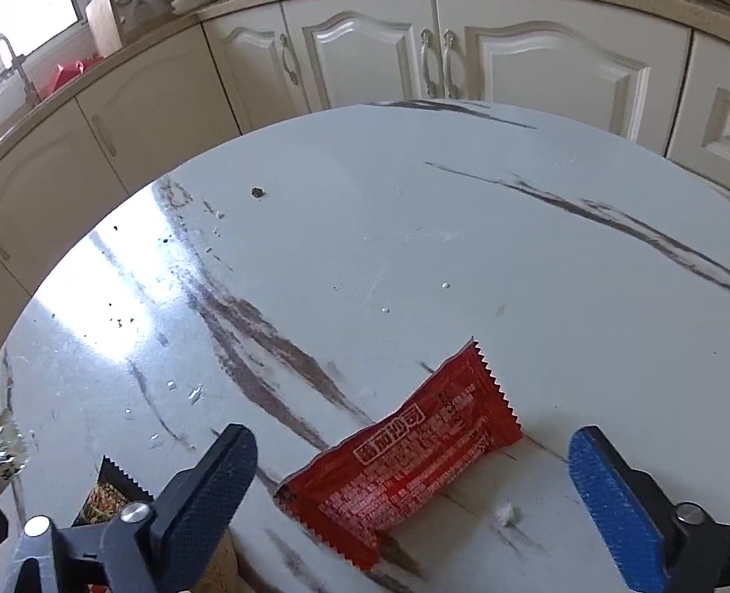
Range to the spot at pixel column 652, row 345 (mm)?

Estimated at 134 millimeters.

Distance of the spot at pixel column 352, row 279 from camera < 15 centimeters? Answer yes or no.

no

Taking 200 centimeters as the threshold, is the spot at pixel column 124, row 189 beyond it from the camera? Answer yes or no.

no

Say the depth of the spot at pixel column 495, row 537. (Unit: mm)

Looks like 107 millimeters.

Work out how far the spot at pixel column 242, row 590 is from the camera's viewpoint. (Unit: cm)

10.9 centimeters.

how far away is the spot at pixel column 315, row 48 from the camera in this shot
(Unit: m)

Maybe 0.808 meters.

